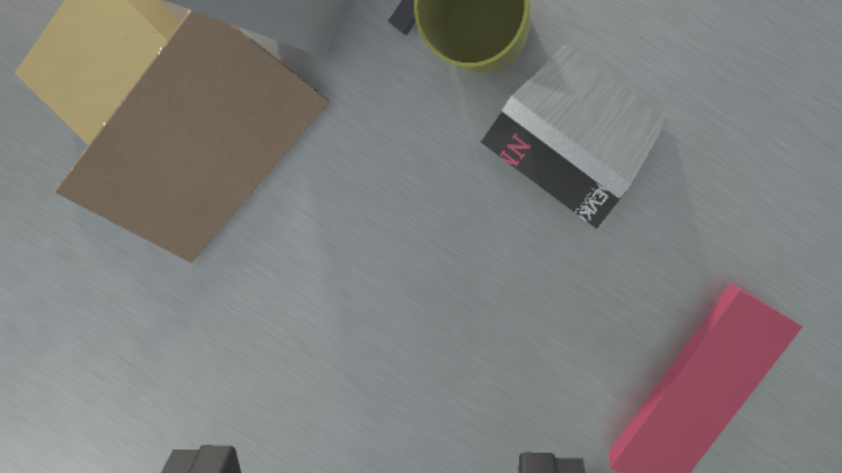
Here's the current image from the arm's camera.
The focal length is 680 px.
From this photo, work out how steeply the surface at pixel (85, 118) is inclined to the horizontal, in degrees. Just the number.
0

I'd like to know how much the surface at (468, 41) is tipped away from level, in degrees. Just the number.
0

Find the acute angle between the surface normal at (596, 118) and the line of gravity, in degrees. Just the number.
60

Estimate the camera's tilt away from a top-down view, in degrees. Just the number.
15

